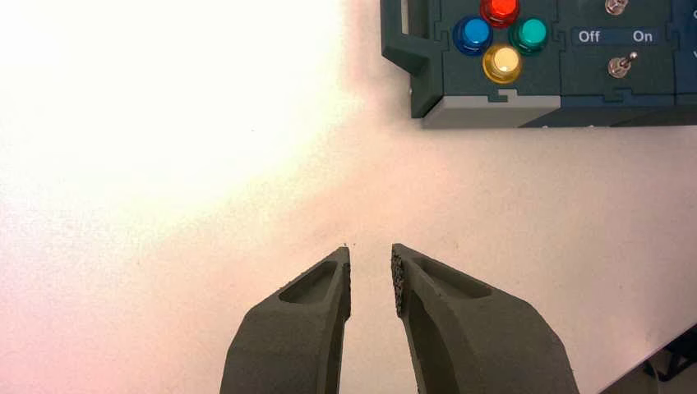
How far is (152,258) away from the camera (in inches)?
14.42

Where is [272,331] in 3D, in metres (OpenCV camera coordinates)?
(-0.016, 0.028, 0.076)

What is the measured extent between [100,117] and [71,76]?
0.178ft

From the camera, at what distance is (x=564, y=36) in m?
0.303

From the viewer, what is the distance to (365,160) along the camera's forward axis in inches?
14.93

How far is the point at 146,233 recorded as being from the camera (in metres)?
0.367

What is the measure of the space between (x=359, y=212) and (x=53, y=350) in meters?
0.342

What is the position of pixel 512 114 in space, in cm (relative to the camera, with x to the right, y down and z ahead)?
(15.0, -7.7, 32.3)

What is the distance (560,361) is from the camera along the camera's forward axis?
70mm

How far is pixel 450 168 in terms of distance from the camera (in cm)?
38.2

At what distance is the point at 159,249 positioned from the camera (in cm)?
36.7

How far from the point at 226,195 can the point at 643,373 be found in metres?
0.688

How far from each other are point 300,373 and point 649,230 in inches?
18.39

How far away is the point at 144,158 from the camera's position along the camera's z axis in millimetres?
370

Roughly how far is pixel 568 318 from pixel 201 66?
1.565 ft

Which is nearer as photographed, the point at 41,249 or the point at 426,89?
the point at 426,89

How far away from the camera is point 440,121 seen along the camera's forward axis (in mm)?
349

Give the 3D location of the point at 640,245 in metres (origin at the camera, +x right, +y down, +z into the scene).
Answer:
(0.321, 0.052, 0.387)

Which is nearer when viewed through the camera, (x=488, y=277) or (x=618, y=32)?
(x=618, y=32)

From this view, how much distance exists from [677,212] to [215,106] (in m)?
0.517
